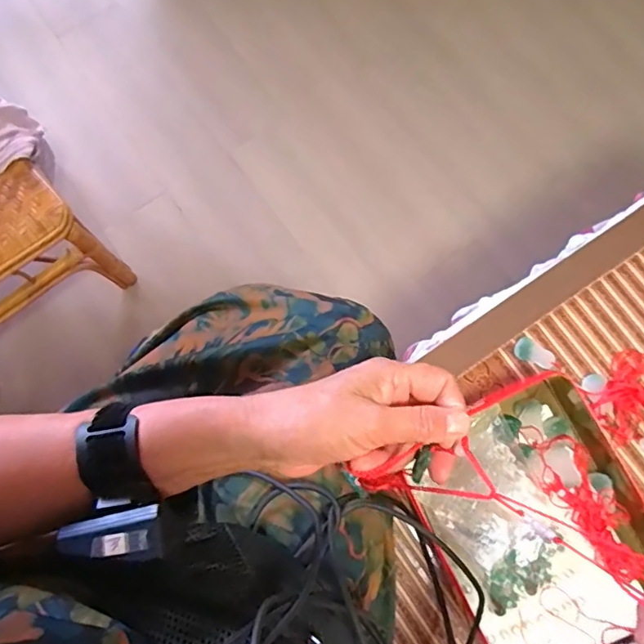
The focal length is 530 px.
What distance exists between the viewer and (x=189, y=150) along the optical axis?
3.597 feet

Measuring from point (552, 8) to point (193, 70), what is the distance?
84.4cm

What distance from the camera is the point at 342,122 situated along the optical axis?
1.10 metres

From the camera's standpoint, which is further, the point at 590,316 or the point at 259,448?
the point at 590,316

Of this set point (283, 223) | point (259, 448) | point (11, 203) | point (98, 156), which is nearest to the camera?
point (259, 448)

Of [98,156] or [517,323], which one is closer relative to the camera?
[517,323]

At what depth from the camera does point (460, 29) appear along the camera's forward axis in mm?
1190

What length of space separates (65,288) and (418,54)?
2.869 ft

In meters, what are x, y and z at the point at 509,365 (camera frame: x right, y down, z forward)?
(0.187, 0.044, 0.544)

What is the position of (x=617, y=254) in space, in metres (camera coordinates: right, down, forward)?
(0.307, -0.070, 0.574)

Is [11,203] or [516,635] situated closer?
[516,635]

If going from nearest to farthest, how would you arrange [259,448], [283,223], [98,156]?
[259,448] < [283,223] < [98,156]

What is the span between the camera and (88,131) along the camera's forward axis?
112.8 cm

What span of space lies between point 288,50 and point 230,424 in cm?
106.3

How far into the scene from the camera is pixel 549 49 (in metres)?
1.23

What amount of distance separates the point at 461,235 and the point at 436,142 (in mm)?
204

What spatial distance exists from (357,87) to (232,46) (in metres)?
0.29

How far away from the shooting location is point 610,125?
117.4 cm

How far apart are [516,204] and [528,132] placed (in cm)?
17.3

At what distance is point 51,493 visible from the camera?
1.055 ft

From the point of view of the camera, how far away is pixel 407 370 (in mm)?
316

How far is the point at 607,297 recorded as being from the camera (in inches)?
22.22

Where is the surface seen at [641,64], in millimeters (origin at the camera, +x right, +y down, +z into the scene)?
(711, -576, 1238)
